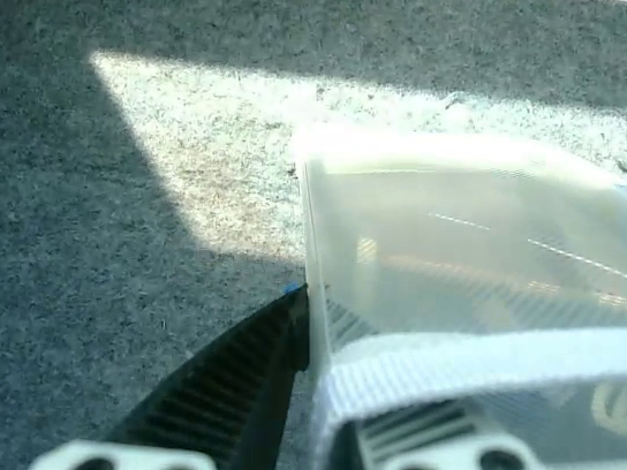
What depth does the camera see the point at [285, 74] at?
29.3 cm
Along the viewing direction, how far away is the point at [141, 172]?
28.8 cm
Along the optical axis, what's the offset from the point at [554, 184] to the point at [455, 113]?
4.1 cm
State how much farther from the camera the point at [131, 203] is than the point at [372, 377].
19.2 cm
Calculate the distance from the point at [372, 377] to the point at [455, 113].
22.4 cm
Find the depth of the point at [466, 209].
24.5 cm
